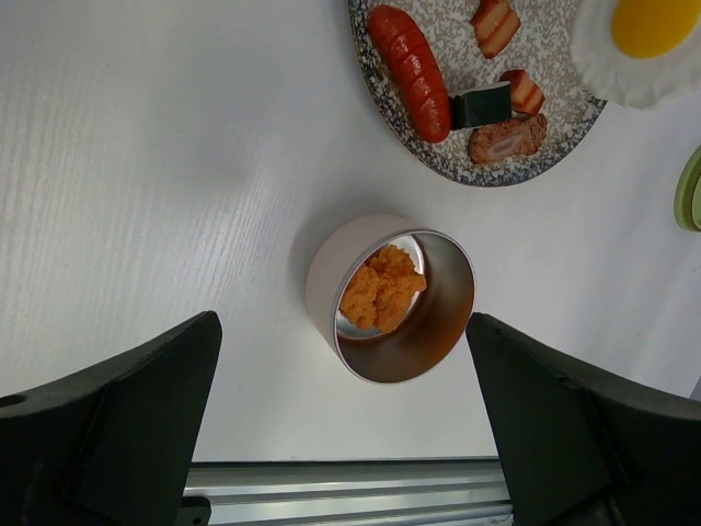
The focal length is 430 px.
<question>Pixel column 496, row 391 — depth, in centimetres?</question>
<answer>12</answer>
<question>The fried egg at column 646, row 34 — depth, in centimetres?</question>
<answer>21</answer>
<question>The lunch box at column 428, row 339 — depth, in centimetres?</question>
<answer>34</answer>
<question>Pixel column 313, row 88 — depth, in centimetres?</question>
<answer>28</answer>
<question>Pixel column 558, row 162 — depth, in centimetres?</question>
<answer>40</answer>
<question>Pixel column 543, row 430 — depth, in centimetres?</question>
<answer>9</answer>
